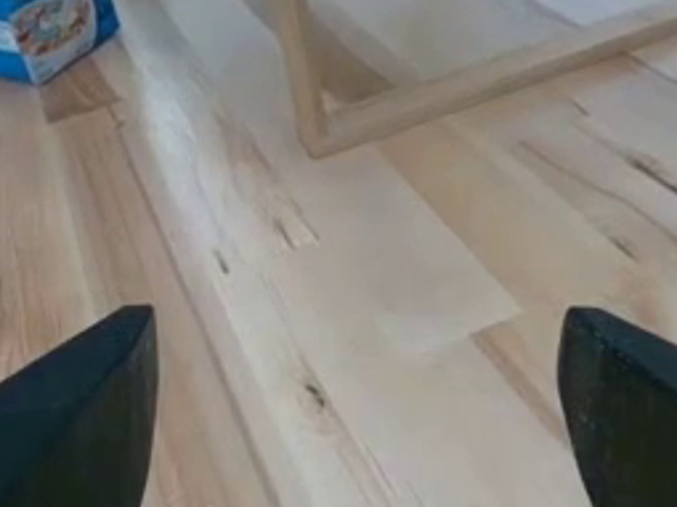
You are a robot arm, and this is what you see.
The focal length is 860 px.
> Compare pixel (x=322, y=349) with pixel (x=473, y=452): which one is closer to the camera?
pixel (x=473, y=452)
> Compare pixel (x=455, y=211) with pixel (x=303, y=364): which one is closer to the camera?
pixel (x=303, y=364)
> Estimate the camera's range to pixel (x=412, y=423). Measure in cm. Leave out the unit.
25.8
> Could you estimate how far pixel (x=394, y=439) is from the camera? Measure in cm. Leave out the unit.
25.5
